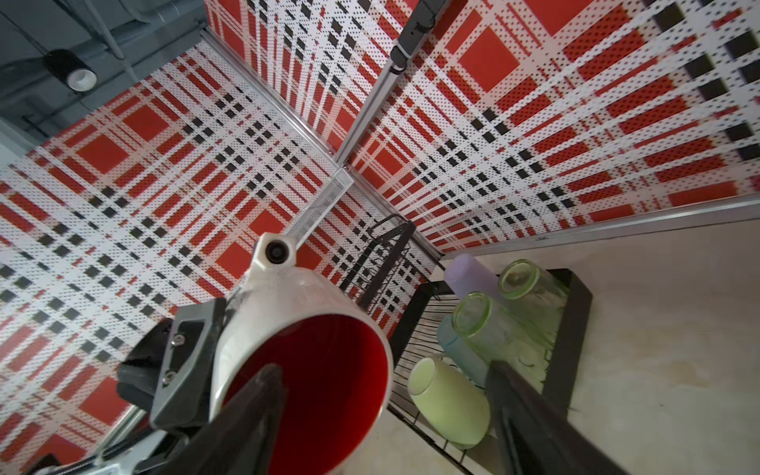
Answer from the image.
* **Euclidean distance to the lavender cup seen at 469,276 from fingertips:** 37.2 cm
* **lateral move to align with the pale green mug seen at 448,403:** 8.8 cm right
* **TCP to the teal tumbler seen at 451,349 along tool axis:** 23.4 cm
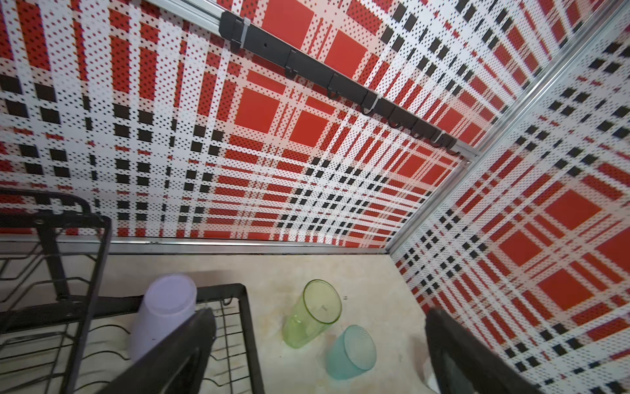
* **Euclidean distance to the lavender cup from fingertips:** 29.2 cm
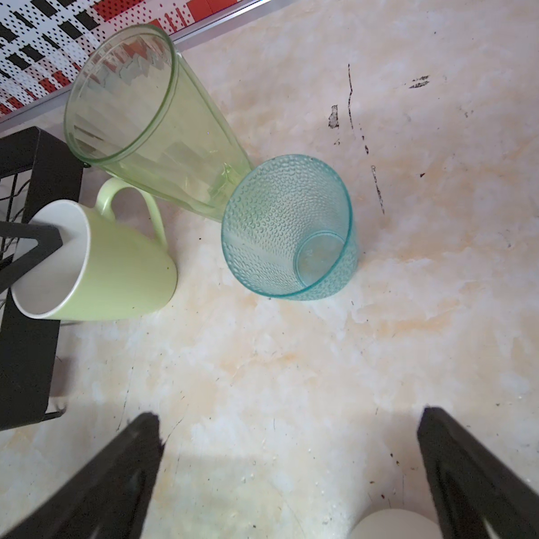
* **Euclidean distance to the olive-green tumbler seen at 152,126 from fingertips:** 15.6 cm
